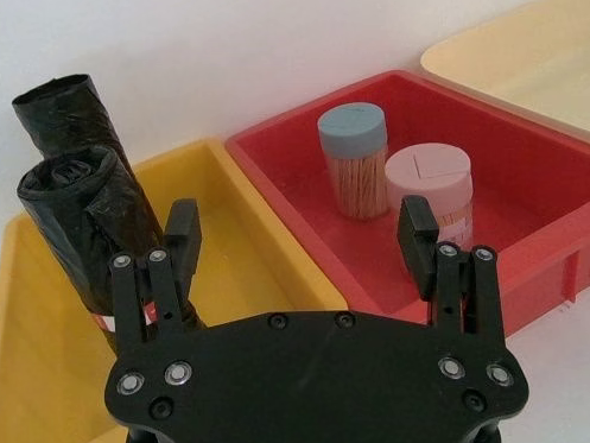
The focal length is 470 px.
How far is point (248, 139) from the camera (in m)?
0.404
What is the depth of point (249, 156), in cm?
40.8
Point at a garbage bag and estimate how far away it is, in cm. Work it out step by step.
Location: (84, 221)
Opposite edges: (53, 252), (143, 197)
Size in the image = √((143 − 53)² + (252 − 197)²) = 105 px
Real size ≈ 4.2 cm
Distance = focal length × real size / size in the image = 470 × 4.2 / 105 = 18.8 cm
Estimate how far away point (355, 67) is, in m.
0.436
